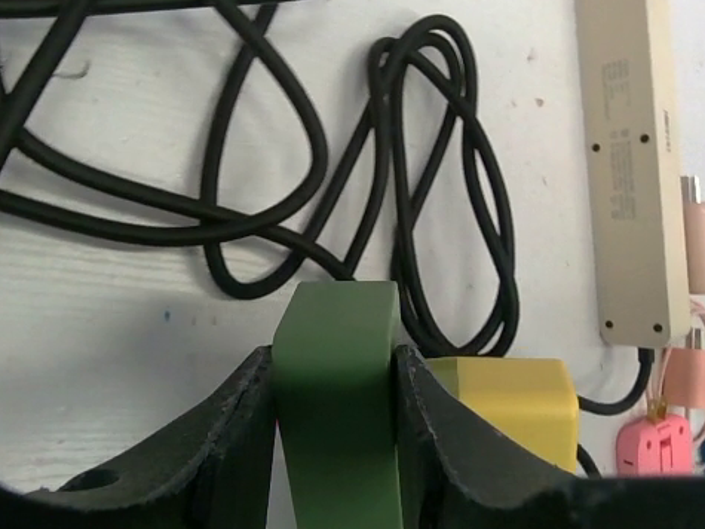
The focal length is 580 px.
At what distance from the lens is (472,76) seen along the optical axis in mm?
275

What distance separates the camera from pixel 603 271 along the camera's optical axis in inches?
14.42

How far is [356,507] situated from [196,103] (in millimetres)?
158

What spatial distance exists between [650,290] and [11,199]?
0.330 meters

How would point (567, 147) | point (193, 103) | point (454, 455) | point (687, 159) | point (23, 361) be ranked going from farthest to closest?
point (687, 159) > point (567, 147) > point (193, 103) > point (23, 361) > point (454, 455)

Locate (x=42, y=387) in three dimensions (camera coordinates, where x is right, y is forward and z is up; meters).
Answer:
(-0.102, 0.193, -0.040)

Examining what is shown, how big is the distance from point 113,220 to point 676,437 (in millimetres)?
385

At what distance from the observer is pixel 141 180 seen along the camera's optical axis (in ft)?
0.697

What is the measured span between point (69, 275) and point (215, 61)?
99mm

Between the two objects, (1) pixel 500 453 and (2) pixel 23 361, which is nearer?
(1) pixel 500 453

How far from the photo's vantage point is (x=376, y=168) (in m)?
0.251

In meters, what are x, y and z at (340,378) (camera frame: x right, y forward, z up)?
(-0.003, 0.133, -0.026)

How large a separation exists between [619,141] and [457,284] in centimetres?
14.7

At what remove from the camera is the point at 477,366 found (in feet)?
0.546

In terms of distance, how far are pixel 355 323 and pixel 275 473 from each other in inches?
4.96

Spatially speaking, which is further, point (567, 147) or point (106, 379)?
point (567, 147)

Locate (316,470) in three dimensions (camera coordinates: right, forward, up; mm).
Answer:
(-9, 144, -51)

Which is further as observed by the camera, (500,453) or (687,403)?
(687,403)

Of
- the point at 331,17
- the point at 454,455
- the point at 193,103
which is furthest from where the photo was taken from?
the point at 331,17

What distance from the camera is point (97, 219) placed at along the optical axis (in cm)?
18.5

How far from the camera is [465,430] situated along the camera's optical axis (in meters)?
0.092

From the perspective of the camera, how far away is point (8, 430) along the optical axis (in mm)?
188

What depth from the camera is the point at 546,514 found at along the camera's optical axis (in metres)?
0.040
